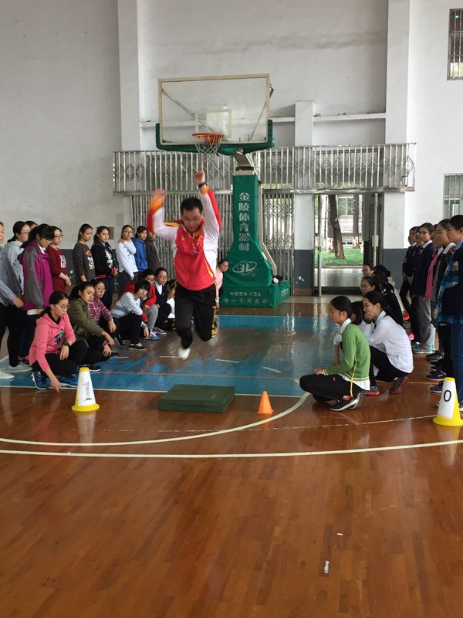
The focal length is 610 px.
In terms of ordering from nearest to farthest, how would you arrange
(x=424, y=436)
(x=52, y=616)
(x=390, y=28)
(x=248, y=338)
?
1. (x=52, y=616)
2. (x=424, y=436)
3. (x=248, y=338)
4. (x=390, y=28)

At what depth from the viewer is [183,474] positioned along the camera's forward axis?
3.92 metres

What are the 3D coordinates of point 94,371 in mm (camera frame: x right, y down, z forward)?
(-1489, 675, 6656)

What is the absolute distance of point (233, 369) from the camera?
22.1 ft

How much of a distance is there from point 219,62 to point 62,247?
5.49 meters

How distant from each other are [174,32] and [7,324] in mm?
9304

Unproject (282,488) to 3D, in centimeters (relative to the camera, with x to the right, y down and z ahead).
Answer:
(31, 109, 372)

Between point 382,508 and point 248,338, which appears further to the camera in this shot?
point 248,338

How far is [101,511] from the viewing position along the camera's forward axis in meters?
3.43

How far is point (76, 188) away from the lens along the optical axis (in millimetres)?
14039

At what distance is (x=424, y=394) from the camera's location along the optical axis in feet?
18.7

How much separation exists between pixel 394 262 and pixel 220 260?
13.0 feet

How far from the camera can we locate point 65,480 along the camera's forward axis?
12.6 feet

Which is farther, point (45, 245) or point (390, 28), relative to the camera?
point (390, 28)

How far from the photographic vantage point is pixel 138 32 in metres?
13.3

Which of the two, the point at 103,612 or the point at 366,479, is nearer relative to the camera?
the point at 103,612

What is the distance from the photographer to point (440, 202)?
12812mm

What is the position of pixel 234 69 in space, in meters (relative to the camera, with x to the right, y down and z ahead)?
(0.06, -5.16, 13.22)

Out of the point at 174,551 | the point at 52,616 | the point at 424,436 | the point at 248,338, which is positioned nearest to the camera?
the point at 52,616

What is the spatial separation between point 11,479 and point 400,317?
3.85 meters

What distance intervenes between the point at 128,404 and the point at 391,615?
3380 millimetres

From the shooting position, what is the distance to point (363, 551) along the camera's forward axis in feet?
9.77

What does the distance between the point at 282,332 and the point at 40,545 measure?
20.0 ft
